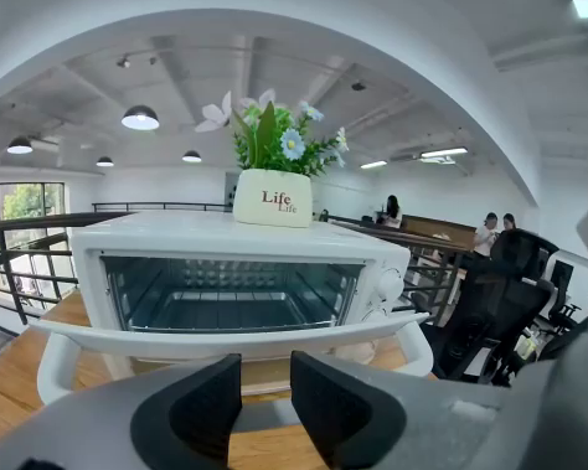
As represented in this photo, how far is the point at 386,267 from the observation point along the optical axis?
24.6cm

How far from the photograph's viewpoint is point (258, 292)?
1.454 feet

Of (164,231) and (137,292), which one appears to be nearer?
(164,231)

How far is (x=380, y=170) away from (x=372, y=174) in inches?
16.57

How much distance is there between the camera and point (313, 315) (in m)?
0.348

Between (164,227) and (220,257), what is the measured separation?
0.069m

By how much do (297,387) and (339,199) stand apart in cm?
583.5

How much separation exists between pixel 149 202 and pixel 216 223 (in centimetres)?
584.6

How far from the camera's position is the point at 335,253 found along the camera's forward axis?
0.211 meters

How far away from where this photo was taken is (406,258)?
0.842ft

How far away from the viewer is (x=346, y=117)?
407.9 centimetres

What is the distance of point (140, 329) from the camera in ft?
0.643

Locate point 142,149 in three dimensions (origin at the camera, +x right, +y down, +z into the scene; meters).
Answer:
(-3.912, -2.416, 3.854)

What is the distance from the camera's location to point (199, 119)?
12.834ft

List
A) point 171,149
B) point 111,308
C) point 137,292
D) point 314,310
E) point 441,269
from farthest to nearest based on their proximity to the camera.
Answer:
point 171,149, point 441,269, point 314,310, point 137,292, point 111,308

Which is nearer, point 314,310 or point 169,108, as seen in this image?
point 314,310

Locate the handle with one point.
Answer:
[231, 337]

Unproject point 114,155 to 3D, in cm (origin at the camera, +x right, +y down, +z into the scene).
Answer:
(-468.3, -232.6, 356.9)
